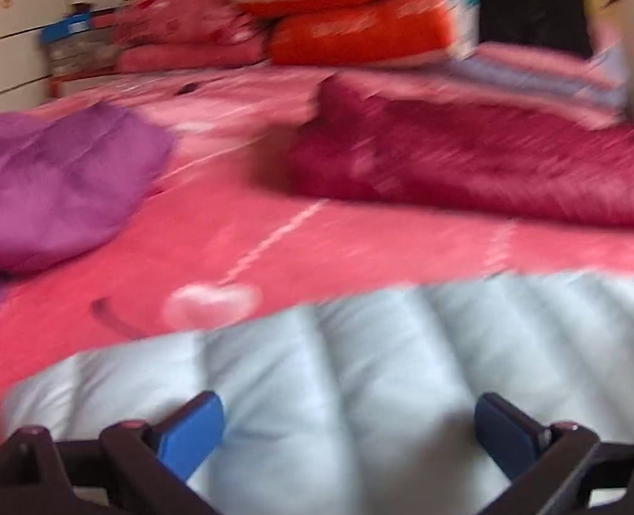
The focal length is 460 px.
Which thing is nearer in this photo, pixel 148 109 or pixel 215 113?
pixel 215 113

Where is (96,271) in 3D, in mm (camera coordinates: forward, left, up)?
(333, 174, -8)

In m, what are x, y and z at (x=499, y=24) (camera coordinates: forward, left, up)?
(1.115, -0.501, 0.675)

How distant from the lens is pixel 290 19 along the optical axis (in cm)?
128.2

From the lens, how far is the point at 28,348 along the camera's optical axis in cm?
25.6

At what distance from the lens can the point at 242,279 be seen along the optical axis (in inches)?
12.78

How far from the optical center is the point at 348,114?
1.516 feet

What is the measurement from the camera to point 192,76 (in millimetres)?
1317

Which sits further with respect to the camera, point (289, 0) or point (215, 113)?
point (289, 0)

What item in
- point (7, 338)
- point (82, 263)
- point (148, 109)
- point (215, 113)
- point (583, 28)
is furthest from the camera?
point (583, 28)

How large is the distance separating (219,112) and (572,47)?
38.39 inches

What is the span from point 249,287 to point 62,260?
0.559 feet

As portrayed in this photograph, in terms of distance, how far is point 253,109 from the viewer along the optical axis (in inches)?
31.77

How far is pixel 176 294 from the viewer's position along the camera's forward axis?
309mm

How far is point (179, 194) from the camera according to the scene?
45.6cm

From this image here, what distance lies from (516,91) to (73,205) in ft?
3.906

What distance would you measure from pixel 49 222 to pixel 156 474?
0.941 ft
